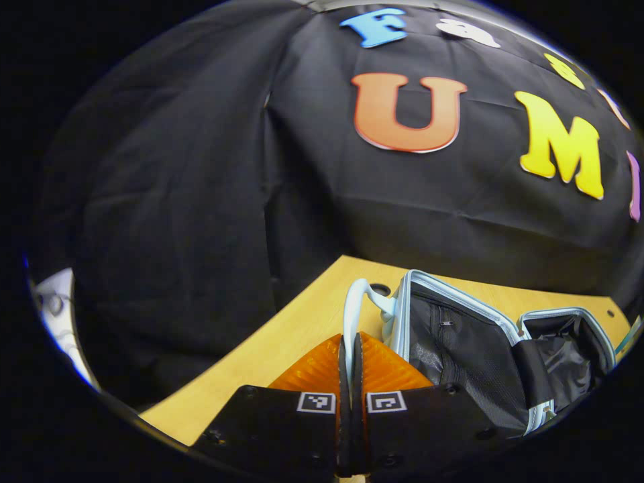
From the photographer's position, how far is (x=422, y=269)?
506 millimetres

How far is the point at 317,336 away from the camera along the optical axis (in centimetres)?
30.5

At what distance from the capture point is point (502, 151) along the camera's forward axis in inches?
12.78

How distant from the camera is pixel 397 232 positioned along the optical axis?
0.500m

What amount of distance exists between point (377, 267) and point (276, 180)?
1.221 feet

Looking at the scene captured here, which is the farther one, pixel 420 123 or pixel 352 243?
pixel 352 243

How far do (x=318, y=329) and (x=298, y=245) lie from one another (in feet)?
1.063

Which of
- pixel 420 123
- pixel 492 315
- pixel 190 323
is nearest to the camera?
pixel 492 315

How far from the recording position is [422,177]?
17.08 inches

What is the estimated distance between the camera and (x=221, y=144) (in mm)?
440

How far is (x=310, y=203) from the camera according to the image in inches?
22.27

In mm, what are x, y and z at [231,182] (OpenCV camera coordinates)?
(-231, -165, 490)

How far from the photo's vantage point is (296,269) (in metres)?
0.627

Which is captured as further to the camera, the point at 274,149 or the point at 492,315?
the point at 274,149

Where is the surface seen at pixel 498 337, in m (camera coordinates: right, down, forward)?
(0.249, 0.160, 0.201)

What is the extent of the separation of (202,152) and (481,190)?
66.6 centimetres

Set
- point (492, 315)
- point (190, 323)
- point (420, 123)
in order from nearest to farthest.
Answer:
point (492, 315) < point (420, 123) < point (190, 323)

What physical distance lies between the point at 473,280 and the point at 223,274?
0.675 metres

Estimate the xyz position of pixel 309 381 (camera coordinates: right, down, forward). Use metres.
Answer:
(-0.008, 0.069, 0.075)

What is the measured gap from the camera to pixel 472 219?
0.411 m

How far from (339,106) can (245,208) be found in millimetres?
383

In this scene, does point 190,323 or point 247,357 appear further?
point 190,323

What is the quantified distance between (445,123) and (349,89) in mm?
266
